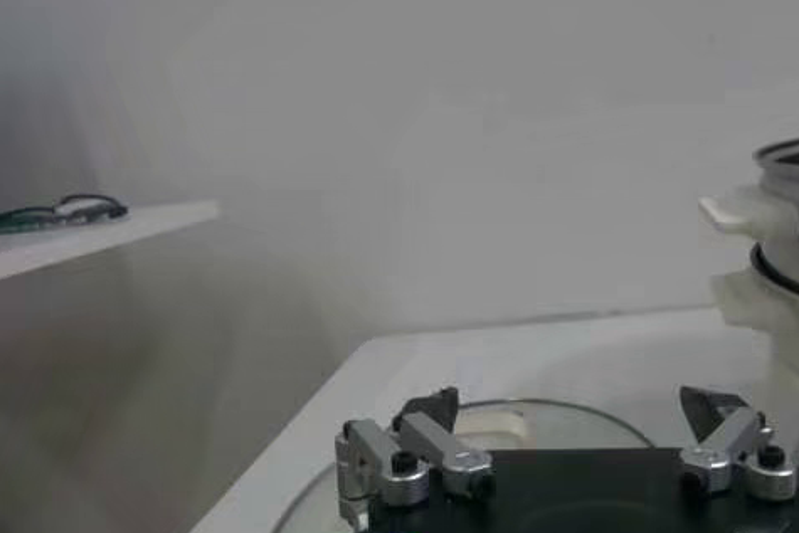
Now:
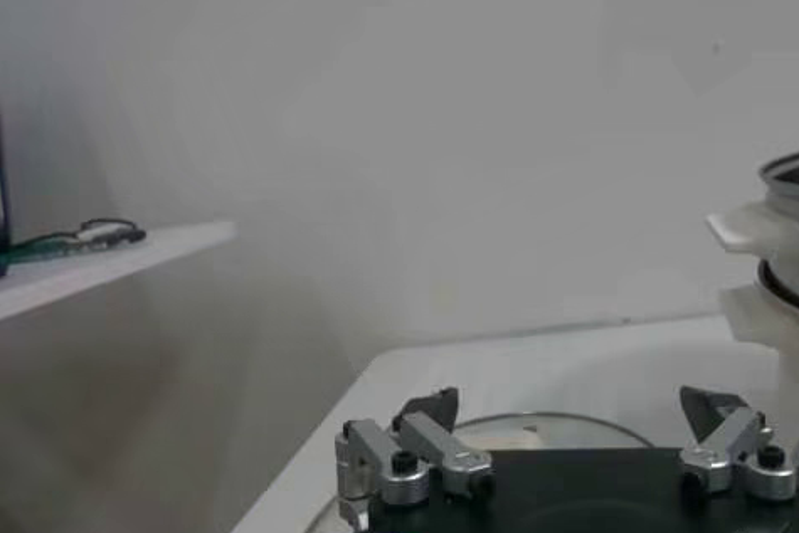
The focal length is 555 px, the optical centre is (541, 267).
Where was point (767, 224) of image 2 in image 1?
[761, 205]
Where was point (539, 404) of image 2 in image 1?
[526, 391]
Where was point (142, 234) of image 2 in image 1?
[123, 210]
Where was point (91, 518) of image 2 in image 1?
[68, 503]
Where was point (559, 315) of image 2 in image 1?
[549, 304]
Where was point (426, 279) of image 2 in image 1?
[415, 266]
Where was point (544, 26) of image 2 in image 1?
[540, 10]
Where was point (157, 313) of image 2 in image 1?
[140, 295]
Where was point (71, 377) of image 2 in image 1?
[50, 358]
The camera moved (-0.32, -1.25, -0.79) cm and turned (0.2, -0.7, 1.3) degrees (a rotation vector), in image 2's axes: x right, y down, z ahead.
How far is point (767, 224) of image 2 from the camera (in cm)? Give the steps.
In image 1: (761, 205)
Lens distortion: small
Without the rotation = (761, 205) rotated by (-0.2, 0.7, -1.3) degrees = (767, 202)
Parallax in y = 202 - 224 = -22 px
Pixels from centre = 202 - 267 = -65 px
Depth = (focal length * move down - pixels from centre * move ahead) / parallax = (555 * (-1.25) - (-65) * (-0.79)) / (-22) = (-693.75 - 51.35) / (-22) = -745.1 / (-22) = 33.9 cm
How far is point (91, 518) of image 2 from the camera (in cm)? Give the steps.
In image 1: (68, 503)
Lens distortion: small
Without the rotation = (68, 503) rotated by (-0.2, 0.7, -1.3) degrees = (84, 513)
Parallax in x = 84 - 91 = -7 px, too small to triangulate
Estimated depth ~ 87.0 cm
